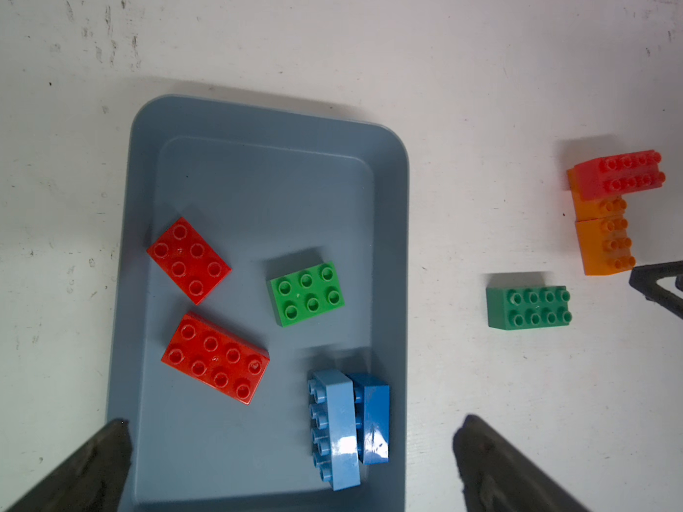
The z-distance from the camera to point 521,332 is 0.319 metres.
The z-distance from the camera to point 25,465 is 0.186 metres.
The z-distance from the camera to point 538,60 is 0.345 metres.
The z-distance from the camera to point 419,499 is 0.277 metres.
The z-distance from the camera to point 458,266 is 0.301 metres.
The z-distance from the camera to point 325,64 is 0.271 metres.
